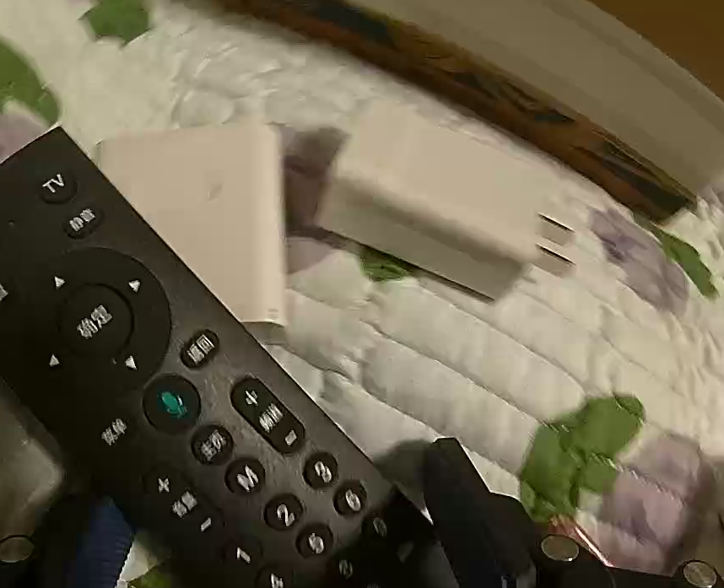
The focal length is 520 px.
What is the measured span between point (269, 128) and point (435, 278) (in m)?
0.057

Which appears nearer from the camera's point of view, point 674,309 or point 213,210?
point 213,210

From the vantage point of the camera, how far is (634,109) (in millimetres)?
155

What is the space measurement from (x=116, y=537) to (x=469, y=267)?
10.2cm

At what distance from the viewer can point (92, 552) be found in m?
0.070

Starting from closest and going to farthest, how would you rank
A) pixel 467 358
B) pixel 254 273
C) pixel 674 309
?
pixel 254 273, pixel 467 358, pixel 674 309

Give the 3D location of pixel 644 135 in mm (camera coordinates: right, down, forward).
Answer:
(104, -57, 163)

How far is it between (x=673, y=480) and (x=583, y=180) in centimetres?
11.3

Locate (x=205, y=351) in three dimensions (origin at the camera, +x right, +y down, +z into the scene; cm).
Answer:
(-2.8, 1.0, 9.1)

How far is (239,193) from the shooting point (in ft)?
0.371

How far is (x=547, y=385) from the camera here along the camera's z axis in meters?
0.131

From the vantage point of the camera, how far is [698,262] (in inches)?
7.10

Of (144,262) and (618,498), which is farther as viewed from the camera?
(618,498)

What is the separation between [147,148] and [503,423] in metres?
0.112

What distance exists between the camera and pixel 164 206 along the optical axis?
110 millimetres

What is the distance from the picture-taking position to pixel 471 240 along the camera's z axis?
12.5 centimetres

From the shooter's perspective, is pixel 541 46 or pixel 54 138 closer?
pixel 54 138

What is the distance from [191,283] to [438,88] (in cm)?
13.0

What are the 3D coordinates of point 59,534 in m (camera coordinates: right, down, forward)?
(-0.049, 0.040, 0.069)

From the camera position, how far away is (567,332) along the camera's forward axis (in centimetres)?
13.9

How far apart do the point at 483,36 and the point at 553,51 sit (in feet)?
0.078

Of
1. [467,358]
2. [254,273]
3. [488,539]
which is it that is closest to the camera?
[488,539]

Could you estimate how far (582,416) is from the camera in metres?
0.130
